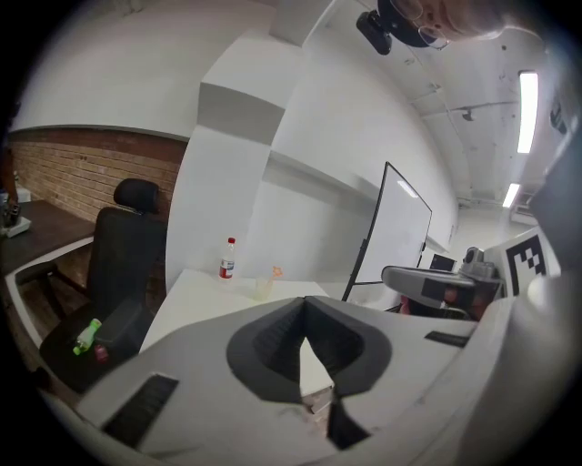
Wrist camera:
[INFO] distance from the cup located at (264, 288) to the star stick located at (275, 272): 0.120 m
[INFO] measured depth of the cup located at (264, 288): 0.527 m
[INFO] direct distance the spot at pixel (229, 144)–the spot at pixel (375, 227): 0.948 m
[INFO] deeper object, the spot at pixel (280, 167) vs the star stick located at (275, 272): The spot at pixel (280, 167)
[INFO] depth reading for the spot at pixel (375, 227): 0.813 m
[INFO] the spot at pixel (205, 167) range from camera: 0.525 m
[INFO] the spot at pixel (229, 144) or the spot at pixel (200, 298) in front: The spot at pixel (200, 298)
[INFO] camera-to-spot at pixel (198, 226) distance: 0.567 m
